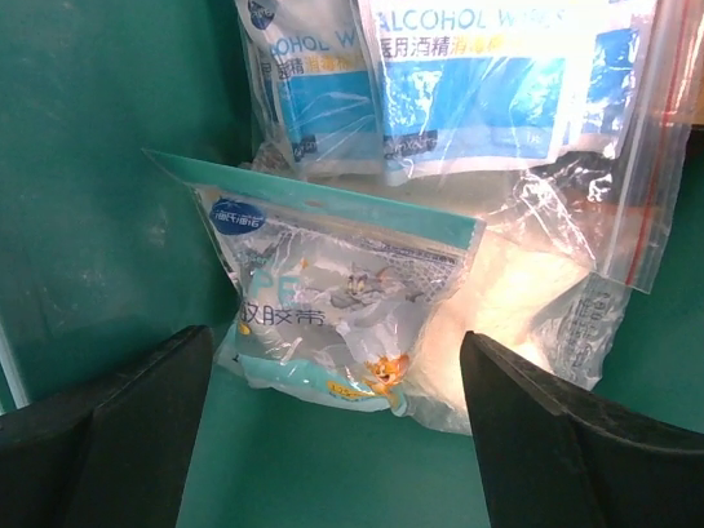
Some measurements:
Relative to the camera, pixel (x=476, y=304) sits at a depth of 14.9 centimetres.
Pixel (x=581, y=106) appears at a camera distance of 11.8 centimetres.
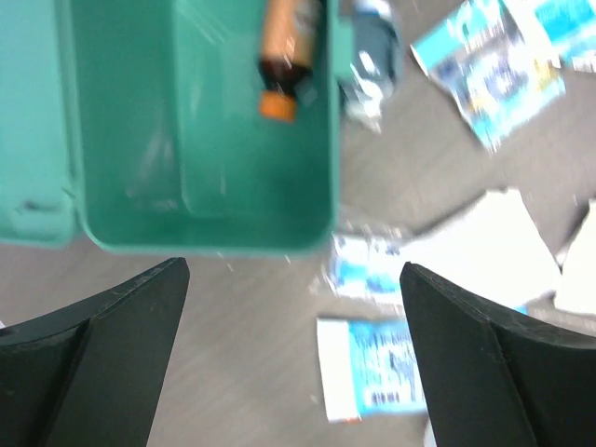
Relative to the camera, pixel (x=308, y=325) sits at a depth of 33.9 centimetres.
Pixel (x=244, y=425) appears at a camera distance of 36.3 centimetres.
